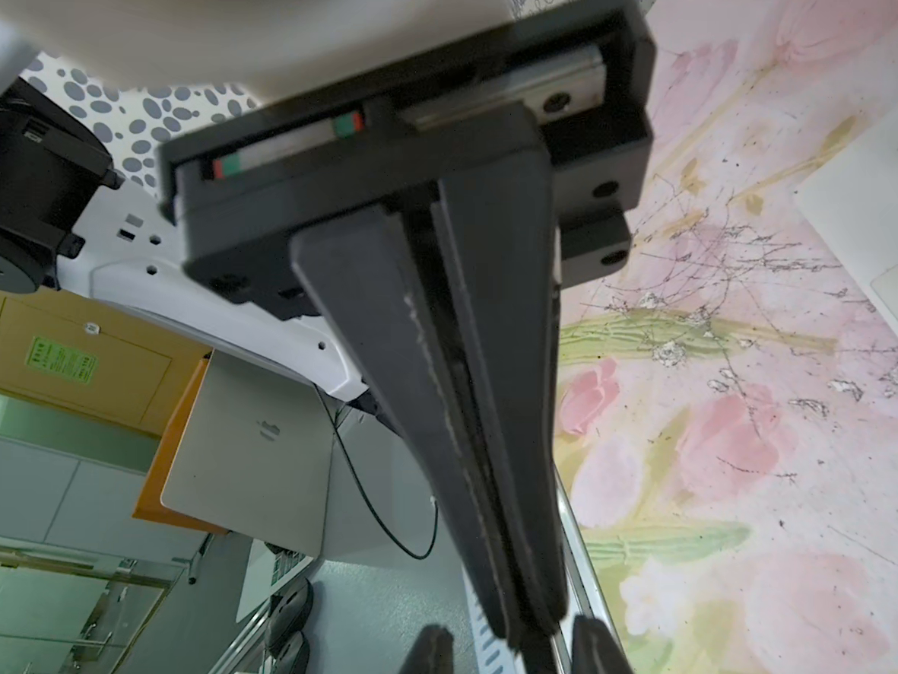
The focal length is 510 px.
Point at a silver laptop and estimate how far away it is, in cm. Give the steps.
Location: (251, 463)
Opposite edges: (185, 426), (328, 479)
Apparent size = √((328 - 185)² + (479 - 426)²) = 153 px
Real size ≈ 20.6 cm
Depth = focal length · real size / apparent size = 510 · 20.6 / 153 = 68.7 cm
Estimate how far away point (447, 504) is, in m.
0.093
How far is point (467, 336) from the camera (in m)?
0.091
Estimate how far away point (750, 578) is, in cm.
27.1
